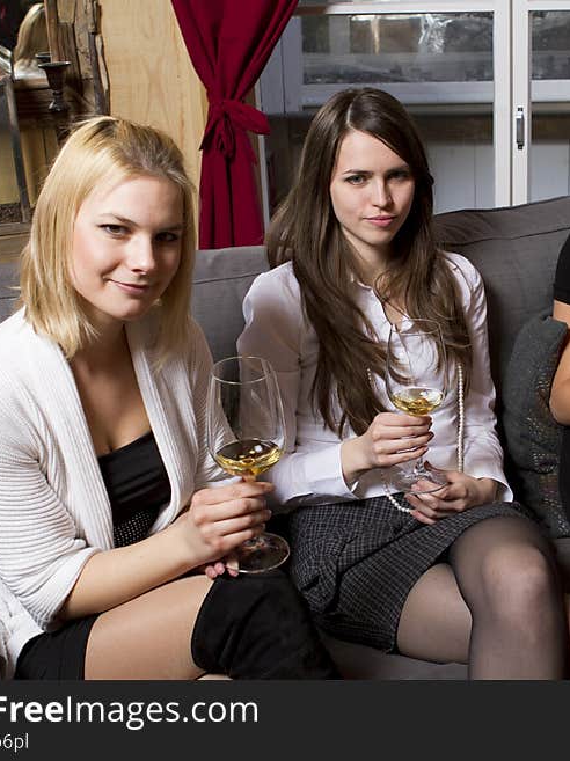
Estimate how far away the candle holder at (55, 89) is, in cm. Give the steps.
Endpoints: (54, 61), (55, 114)
True span ≈ 14.4 cm
Span in pixels = sqrt((55 - 54)^2 + (114 - 61)^2) = 53 px
Focal length ≈ 1080 px
Distance from the camera = focal length * true span / span in pixels = 1080 * 14.4 / 53 = 293.4 cm
